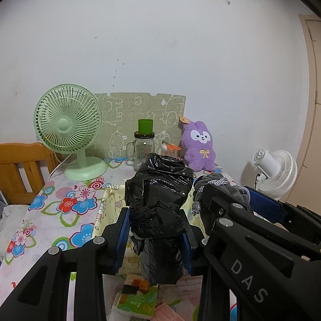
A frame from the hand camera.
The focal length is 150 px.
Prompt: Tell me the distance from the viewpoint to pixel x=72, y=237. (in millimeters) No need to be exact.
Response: 265 millimetres.

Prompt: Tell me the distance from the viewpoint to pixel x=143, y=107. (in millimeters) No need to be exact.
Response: 604 millimetres.

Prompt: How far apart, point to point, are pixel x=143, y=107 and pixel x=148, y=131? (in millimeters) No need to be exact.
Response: 154 millimetres.

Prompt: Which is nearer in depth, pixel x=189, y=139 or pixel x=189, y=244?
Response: Pixel x=189, y=244.

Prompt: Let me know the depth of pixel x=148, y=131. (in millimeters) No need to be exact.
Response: 516 millimetres.

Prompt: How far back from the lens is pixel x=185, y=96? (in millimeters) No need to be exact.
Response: 618 millimetres.

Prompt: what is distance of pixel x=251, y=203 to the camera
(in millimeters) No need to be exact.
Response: 123 millimetres.

